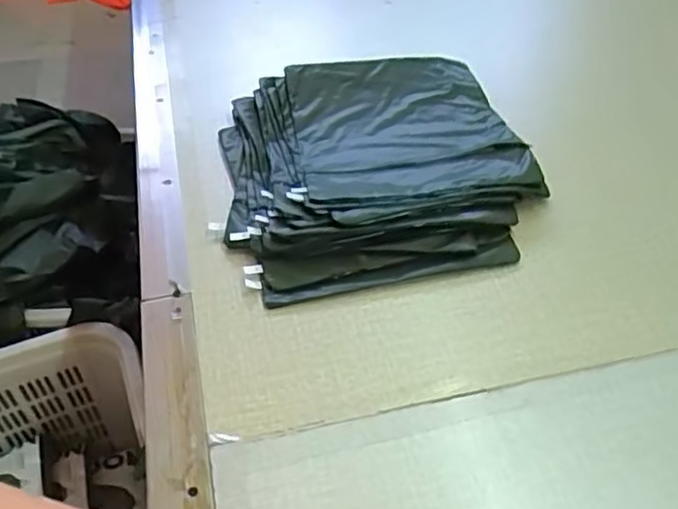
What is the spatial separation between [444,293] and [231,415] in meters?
0.238

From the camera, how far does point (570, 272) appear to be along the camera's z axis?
26.17 inches

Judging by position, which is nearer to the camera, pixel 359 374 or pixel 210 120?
pixel 359 374

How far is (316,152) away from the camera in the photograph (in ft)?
2.540

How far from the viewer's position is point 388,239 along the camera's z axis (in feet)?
2.180

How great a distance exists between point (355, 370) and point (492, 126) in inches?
15.50

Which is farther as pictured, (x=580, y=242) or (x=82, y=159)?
(x=82, y=159)

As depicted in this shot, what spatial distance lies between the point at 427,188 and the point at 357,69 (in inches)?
10.31

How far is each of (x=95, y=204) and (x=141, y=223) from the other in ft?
1.876

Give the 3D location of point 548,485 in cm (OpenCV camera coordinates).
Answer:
(16.4, 18.0, 49.8)

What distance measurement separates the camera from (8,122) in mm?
1305

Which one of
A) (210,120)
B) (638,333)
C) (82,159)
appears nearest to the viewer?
(638,333)

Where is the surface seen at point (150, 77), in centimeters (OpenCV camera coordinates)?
(-26.4, -24.7, 89.0)

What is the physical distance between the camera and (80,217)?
1204mm

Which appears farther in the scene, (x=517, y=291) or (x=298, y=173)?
(x=298, y=173)

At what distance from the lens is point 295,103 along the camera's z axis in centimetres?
83.1

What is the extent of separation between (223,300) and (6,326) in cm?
64.2

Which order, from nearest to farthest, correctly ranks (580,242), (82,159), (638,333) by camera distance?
(638,333)
(580,242)
(82,159)

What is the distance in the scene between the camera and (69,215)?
1.195 meters

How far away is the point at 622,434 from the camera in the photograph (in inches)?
20.76

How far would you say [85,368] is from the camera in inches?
44.55

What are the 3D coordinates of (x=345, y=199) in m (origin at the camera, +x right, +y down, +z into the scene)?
(0.007, -0.059, 0.681)

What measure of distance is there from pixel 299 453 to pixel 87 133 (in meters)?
1.051
